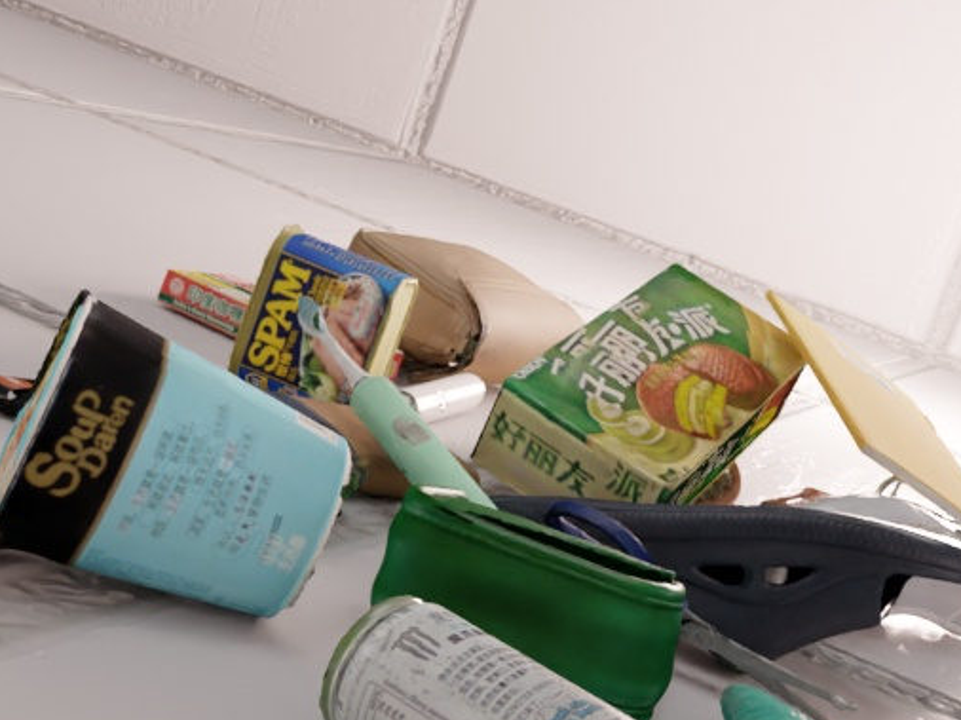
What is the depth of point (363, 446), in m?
0.933
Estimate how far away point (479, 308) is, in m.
1.257
